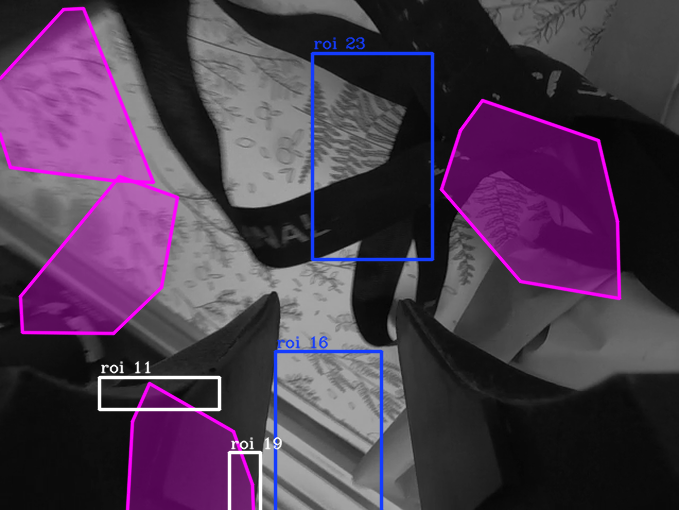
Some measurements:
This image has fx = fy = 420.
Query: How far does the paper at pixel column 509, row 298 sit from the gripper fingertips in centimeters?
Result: 6.4 centimetres
